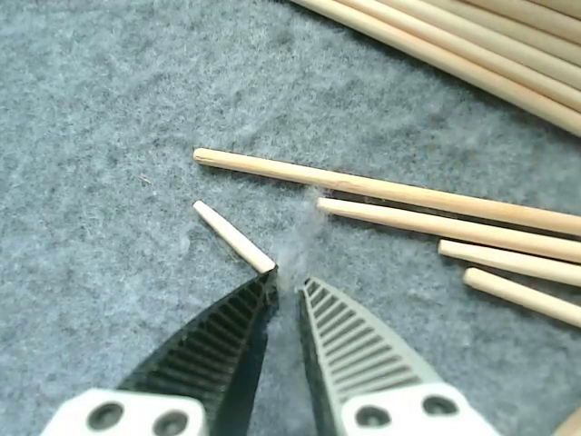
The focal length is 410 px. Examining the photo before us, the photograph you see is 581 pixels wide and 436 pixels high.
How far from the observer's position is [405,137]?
13.9 cm

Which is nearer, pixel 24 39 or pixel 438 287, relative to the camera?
pixel 438 287

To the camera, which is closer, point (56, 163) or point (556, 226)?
point (556, 226)

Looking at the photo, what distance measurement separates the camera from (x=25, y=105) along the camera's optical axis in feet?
0.547

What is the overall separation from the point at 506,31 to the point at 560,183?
5.1 centimetres

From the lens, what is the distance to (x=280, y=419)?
137mm

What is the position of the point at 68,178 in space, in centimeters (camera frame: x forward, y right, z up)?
(16.0, -8.6, 1.6)

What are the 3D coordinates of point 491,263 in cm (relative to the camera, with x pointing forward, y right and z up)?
(12.7, 6.2, -1.4)

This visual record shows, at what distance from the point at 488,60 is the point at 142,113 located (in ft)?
0.403

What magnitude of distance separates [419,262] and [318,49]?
83 millimetres

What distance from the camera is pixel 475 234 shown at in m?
0.128

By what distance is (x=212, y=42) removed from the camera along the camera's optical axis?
15.5 cm

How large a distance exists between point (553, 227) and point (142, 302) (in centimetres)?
13.8

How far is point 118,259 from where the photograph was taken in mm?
153

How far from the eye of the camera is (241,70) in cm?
15.2

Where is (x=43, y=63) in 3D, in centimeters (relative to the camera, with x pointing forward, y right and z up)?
(16.7, -10.1, 6.4)

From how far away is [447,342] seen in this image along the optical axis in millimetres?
130

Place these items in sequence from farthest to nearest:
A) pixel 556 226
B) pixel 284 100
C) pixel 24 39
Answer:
pixel 24 39 → pixel 284 100 → pixel 556 226

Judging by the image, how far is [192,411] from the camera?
69mm

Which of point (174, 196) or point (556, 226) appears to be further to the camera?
point (174, 196)

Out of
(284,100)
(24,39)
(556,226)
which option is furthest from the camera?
(24,39)

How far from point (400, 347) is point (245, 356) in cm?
3.5

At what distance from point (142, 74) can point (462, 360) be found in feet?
0.499
